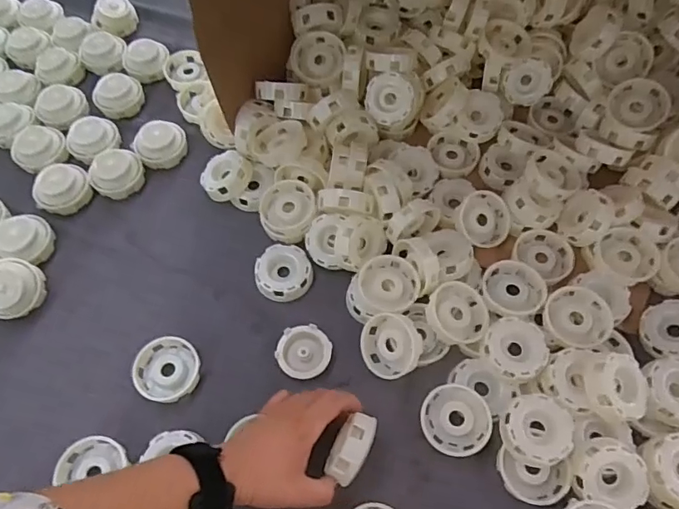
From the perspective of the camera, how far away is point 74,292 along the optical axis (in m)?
0.601

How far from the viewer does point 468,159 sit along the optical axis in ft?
2.171

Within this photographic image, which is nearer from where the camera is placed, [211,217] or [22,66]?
[211,217]

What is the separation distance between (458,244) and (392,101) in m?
0.209

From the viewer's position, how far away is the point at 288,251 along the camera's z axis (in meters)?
0.592

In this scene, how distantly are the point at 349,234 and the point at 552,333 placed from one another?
23.8 cm

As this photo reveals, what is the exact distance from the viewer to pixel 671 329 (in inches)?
20.98

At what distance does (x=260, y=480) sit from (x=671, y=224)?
1.741 ft

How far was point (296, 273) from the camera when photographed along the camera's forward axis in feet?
1.904

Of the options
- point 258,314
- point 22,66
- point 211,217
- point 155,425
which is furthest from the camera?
point 22,66

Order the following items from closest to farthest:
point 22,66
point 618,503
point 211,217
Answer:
point 618,503 < point 211,217 < point 22,66

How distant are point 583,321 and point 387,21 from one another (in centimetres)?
45.5

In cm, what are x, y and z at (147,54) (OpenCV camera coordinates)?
(-28.5, -29.8, 75.1)

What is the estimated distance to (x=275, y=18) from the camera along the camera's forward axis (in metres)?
0.634

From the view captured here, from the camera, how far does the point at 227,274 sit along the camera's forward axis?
601 millimetres

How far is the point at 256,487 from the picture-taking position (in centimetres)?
39.6

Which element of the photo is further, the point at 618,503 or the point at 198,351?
the point at 198,351

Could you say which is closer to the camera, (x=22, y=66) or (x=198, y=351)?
(x=198, y=351)

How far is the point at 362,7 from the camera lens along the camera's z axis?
659mm

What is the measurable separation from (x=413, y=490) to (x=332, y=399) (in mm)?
123

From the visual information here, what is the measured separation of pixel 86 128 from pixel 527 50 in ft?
1.936

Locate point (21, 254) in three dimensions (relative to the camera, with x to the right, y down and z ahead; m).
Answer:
(-0.389, 0.001, 0.617)

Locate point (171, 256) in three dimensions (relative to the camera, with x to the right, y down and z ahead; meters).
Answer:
(-0.208, 0.003, 0.625)
